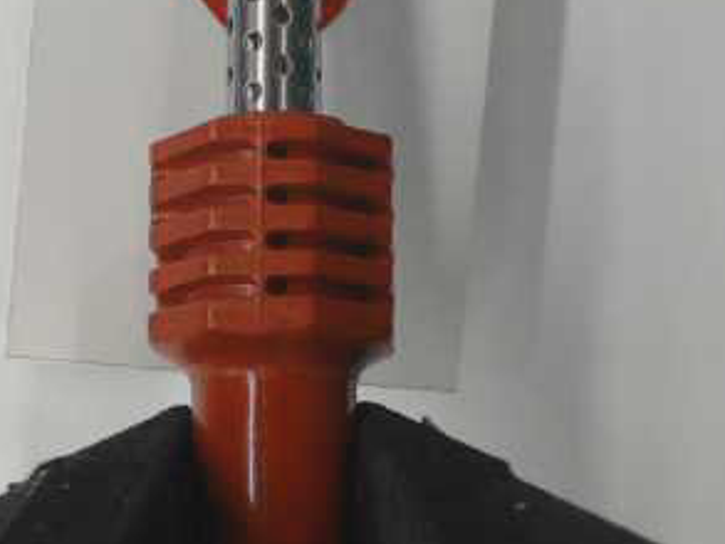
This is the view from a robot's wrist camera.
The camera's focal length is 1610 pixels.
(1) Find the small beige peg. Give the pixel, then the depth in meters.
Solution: can't see any small beige peg
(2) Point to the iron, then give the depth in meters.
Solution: (268, 268), 0.149 meters
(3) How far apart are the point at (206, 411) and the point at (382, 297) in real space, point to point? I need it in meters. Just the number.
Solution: 0.020
